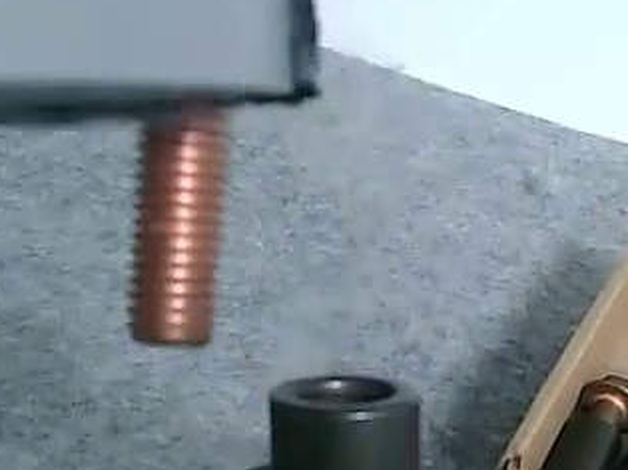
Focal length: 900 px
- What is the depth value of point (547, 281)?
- About 36.2 cm
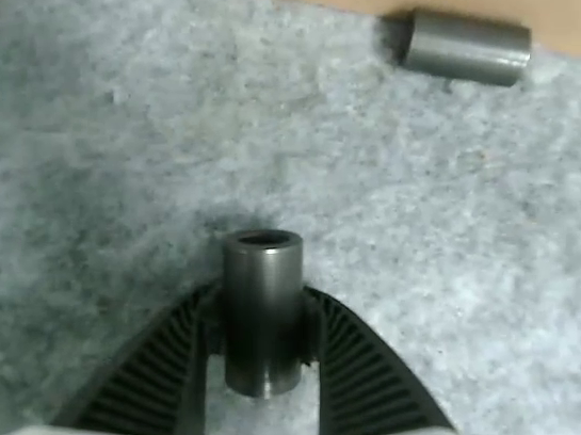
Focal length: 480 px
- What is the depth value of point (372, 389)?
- About 9.0 cm
